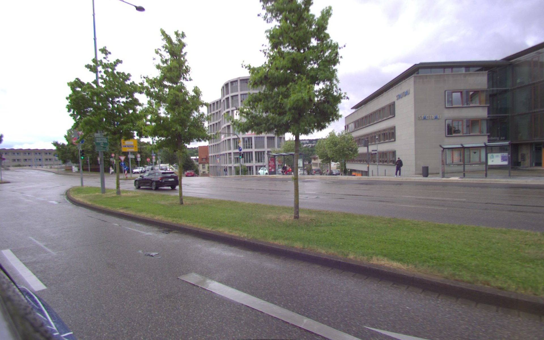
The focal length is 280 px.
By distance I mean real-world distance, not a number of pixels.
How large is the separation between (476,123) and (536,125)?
6.08 meters

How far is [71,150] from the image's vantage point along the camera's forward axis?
62.9 m

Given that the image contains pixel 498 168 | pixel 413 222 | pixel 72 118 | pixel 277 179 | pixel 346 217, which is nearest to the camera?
pixel 413 222

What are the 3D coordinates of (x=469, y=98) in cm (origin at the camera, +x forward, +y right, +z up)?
(3227, 2301, 780)

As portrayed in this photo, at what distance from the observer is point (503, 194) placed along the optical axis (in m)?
14.8

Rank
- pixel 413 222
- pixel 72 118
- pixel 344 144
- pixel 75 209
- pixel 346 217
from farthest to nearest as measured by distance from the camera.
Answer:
pixel 344 144 → pixel 72 118 → pixel 75 209 → pixel 346 217 → pixel 413 222

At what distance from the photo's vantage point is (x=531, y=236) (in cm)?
576

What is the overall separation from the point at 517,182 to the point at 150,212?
23235 millimetres

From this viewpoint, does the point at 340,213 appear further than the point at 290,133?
Yes

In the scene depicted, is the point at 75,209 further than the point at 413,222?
Yes

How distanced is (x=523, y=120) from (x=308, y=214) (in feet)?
127

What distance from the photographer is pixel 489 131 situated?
32.2 m

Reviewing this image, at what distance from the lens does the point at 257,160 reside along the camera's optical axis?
72.8 m

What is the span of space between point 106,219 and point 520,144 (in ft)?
149

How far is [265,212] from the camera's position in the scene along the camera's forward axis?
30.0 ft

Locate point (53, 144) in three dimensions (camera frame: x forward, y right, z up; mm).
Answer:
(62580, -47543, 5373)

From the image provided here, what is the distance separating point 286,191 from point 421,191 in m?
8.42

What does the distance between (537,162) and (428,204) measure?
3455 centimetres

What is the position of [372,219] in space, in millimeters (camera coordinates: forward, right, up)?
(7981, 2962, -1386)

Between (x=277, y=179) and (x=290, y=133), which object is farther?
(x=277, y=179)

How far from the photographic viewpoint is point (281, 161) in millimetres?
41395

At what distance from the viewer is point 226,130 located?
253ft

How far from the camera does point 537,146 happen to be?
34.0 m
